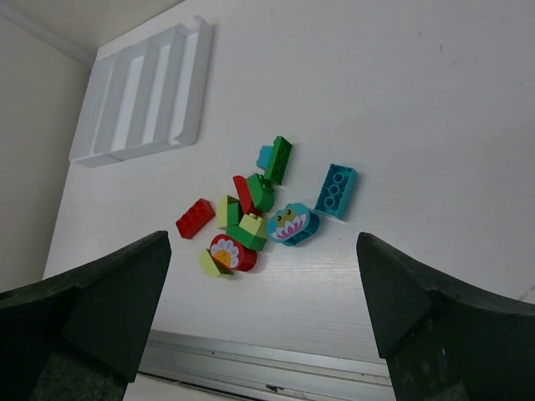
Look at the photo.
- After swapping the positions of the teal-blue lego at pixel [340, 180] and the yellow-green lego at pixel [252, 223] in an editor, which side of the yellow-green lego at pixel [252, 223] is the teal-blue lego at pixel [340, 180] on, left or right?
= left
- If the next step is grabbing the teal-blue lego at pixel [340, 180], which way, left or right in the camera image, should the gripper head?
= right
